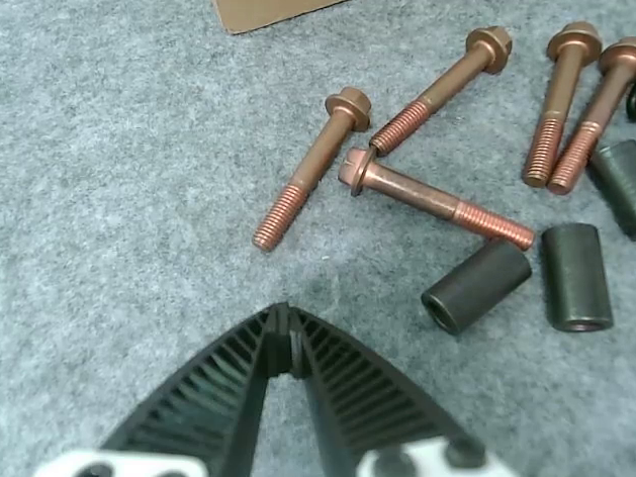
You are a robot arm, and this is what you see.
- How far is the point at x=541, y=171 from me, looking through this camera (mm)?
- 175 millimetres
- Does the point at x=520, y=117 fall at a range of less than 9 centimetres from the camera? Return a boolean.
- false
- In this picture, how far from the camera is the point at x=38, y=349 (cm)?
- 16.8 centimetres
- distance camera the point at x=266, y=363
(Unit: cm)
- 11.4 centimetres
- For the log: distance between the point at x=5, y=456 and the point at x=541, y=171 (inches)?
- 8.5 inches
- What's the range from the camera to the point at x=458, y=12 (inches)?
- 8.6 inches
